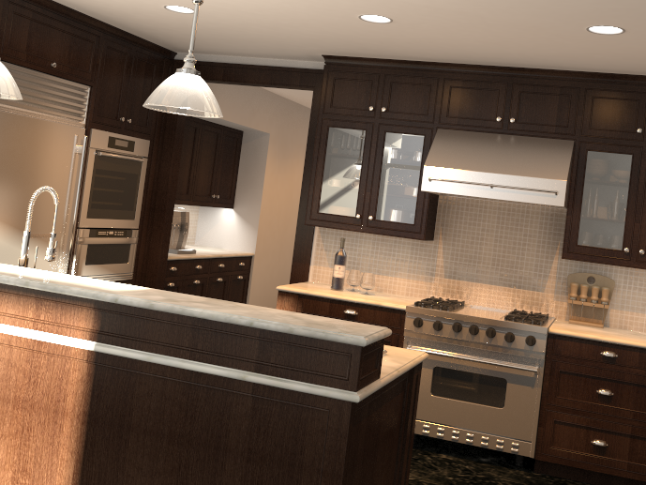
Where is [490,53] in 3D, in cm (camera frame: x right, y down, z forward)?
(107, -120, 518)

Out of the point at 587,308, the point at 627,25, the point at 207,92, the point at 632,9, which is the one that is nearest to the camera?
the point at 207,92

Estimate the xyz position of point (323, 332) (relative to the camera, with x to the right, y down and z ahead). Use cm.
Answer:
(0, 30, 280)

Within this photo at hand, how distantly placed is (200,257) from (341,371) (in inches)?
194

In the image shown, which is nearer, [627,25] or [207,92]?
[207,92]

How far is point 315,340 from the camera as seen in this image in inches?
111

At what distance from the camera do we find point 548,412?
204 inches

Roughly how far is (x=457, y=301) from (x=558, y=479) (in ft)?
4.38

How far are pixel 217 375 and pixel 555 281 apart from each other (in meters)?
3.44

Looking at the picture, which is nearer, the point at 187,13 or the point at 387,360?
the point at 387,360

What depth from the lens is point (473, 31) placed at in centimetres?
462

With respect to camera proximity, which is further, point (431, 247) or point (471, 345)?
point (431, 247)

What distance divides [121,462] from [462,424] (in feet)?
9.21

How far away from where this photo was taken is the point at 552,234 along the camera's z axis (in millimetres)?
5752

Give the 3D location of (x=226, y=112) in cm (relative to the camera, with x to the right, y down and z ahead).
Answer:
(-89, -121, 765)

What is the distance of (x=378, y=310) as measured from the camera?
5556mm

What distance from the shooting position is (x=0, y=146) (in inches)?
200

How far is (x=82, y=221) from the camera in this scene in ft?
19.4

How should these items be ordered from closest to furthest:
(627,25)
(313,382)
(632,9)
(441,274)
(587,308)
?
(313,382) < (632,9) < (627,25) < (587,308) < (441,274)

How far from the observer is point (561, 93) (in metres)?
5.43

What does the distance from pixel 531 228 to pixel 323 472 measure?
3434mm

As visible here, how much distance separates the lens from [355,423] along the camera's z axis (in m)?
2.90

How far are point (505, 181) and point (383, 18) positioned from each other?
4.53ft
